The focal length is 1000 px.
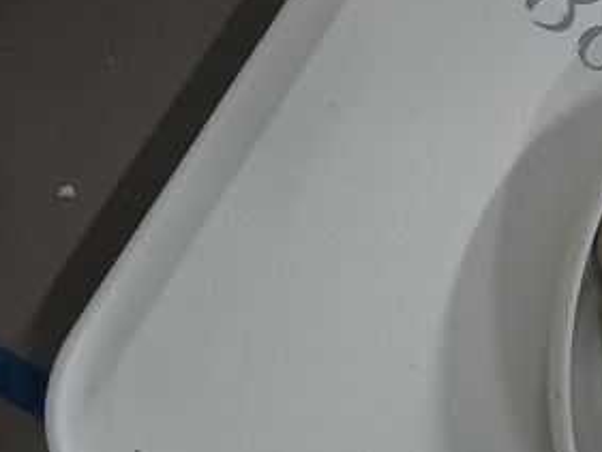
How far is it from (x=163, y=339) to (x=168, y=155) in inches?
1.77

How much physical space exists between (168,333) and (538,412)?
114 mm

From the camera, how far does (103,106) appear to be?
9.59 inches

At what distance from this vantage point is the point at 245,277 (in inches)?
10.04

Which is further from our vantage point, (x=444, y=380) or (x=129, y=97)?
(x=444, y=380)

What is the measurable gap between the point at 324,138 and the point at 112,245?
0.062 meters

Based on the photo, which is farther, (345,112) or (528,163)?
(528,163)

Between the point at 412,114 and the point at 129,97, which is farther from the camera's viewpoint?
the point at 412,114

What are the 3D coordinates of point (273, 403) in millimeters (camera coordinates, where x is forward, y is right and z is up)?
(258, -7, -45)

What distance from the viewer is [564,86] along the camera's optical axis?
296mm

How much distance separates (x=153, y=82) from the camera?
24.8cm

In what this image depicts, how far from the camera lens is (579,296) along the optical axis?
0.290 m

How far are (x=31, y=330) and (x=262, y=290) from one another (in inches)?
2.22

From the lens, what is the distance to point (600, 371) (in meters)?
0.295

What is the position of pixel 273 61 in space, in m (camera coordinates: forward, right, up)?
(0.253, -0.007, 0.042)

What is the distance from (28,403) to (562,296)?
0.495 ft

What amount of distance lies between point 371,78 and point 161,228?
72mm

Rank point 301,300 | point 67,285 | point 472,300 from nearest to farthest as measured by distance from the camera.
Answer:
point 67,285
point 301,300
point 472,300

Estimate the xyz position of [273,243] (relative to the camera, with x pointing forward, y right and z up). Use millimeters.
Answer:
(258, -7, -4)

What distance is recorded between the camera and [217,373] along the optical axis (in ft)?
0.827

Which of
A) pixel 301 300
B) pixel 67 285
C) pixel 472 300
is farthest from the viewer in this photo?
pixel 472 300

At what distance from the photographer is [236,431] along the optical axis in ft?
0.832

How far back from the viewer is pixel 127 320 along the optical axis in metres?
0.240
